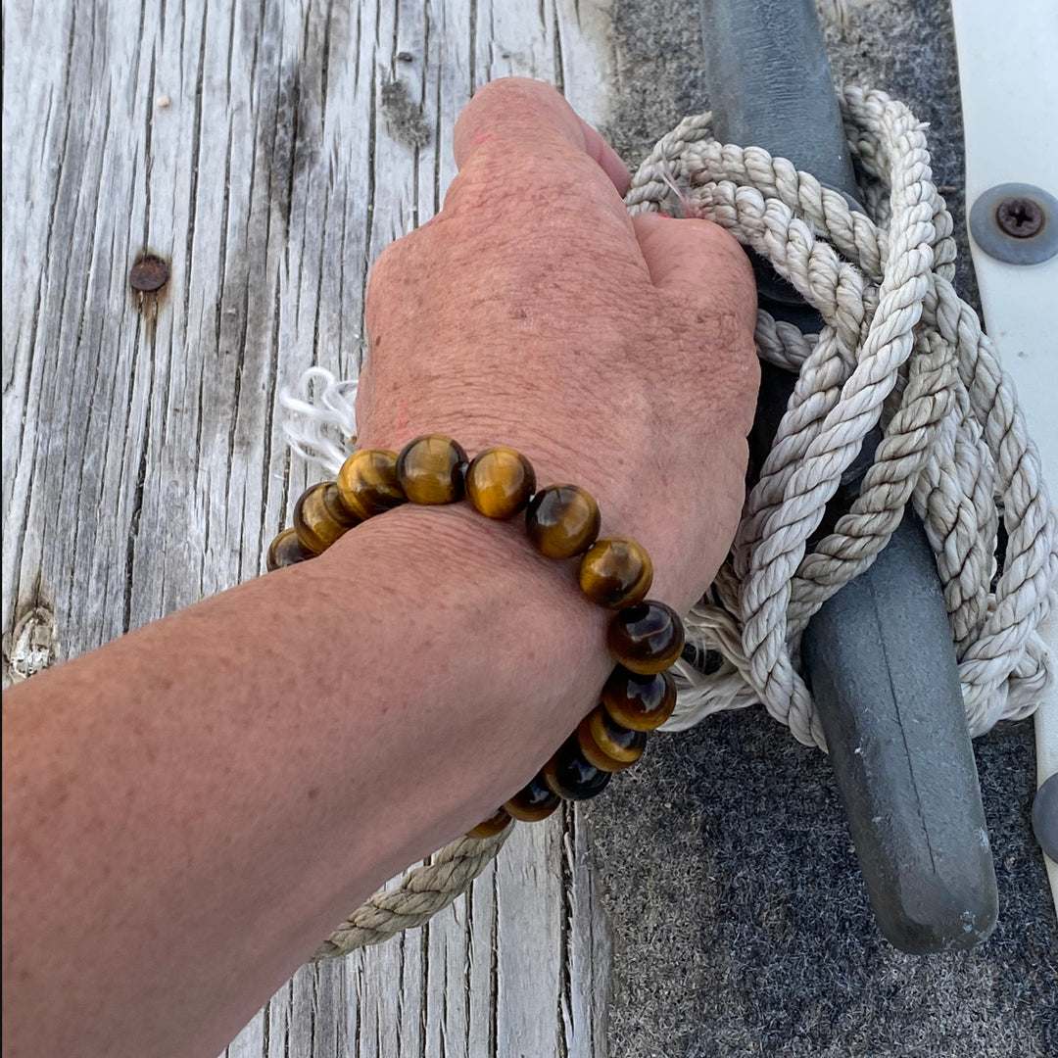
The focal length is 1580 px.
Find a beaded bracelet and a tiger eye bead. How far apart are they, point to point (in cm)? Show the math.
Beaded bracelet: pixel (553, 539), depth: about 27.2 cm
Tiger eye bead: pixel (562, 520), depth: about 27.1 cm
Difference across the image: about 0.3 cm
Depth difference = 27.2 - 27.1 = 0.1 cm
Total distance = sqrt(difference across the image^2 + depth difference^2) = sqrt(0.3^2 + 0.1^2) = 0.3 cm
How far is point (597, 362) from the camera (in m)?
0.30
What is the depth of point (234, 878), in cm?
22.1
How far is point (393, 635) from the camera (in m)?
0.24
